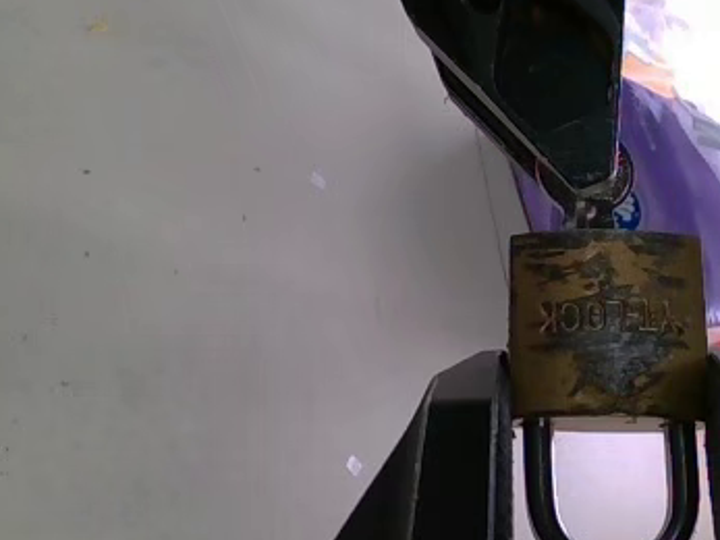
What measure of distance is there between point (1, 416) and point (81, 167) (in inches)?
2.61

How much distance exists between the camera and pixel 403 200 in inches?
11.65

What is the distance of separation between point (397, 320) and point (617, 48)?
16.7cm

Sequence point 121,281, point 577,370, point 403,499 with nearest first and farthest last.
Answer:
point 403,499
point 577,370
point 121,281

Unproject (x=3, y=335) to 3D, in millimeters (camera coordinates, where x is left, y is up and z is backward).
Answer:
(72, -14, -176)

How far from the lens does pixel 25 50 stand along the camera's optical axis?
210 millimetres

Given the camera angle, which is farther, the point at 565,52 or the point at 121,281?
the point at 121,281

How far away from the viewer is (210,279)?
0.723 feet

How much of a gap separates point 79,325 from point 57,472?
0.111ft

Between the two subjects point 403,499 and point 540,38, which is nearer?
point 403,499

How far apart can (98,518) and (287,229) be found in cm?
10.4

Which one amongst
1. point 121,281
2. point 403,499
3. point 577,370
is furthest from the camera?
point 121,281

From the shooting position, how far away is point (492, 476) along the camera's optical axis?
0.229 ft

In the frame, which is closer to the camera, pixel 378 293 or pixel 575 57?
pixel 575 57

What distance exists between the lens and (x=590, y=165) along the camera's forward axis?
11.5 centimetres

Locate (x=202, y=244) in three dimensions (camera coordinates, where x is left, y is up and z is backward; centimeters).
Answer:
(4.1, 0.6, -22.3)

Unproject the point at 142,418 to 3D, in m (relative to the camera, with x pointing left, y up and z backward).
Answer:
(0.048, -0.034, -0.189)

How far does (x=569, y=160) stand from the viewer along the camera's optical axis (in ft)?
0.377

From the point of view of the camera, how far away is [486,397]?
3.26 inches

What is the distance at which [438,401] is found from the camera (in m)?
0.084

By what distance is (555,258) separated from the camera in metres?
0.102

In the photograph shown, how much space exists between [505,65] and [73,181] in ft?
0.427

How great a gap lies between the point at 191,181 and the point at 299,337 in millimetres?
51
